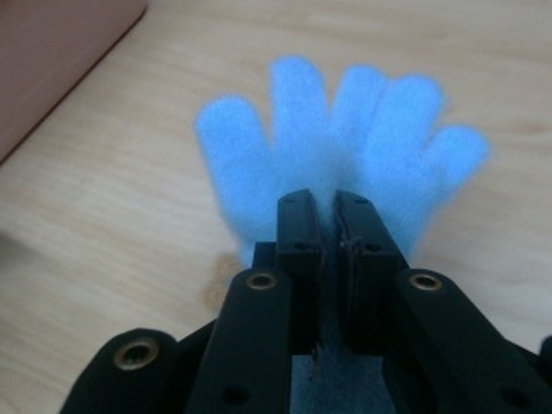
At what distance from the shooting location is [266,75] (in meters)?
0.25

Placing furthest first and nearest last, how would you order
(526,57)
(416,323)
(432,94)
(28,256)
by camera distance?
(526,57)
(28,256)
(432,94)
(416,323)

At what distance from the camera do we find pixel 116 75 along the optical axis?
0.27 m

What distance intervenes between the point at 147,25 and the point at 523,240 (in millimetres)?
300

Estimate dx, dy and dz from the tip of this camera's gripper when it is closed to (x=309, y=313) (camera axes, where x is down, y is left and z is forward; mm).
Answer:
(16, 4, -34)

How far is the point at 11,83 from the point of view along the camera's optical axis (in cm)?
22.7

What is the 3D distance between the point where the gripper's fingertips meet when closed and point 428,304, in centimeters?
5.1

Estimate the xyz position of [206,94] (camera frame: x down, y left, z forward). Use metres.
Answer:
(-0.075, 0.046, 0.249)

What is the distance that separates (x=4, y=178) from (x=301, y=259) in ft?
0.78

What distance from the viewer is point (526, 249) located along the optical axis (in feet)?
0.55

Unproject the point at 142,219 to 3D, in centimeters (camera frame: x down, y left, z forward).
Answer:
(0.7, 7.3, 20.6)

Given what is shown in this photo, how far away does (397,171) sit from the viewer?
0.15 metres

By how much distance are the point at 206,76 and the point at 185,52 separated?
34 mm

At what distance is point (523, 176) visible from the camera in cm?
18.7

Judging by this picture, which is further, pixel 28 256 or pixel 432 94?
pixel 28 256

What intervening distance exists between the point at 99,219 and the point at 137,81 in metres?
0.11

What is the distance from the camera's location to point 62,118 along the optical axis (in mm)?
256

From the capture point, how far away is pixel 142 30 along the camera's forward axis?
0.30m

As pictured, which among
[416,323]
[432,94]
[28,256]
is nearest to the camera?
[416,323]

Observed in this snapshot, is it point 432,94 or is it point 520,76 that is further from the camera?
point 520,76

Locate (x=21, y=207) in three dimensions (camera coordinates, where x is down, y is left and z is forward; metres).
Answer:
(0.001, 0.149, 0.221)

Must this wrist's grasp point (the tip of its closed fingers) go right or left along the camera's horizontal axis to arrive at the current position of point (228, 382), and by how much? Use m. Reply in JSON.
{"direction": "left", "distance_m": 0.018}

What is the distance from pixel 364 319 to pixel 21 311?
185mm

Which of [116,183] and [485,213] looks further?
[116,183]

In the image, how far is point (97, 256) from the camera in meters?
0.20

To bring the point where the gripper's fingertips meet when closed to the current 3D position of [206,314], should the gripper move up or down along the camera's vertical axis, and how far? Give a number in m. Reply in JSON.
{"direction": "down", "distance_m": 0.044}

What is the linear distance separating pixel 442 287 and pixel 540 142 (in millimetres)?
176
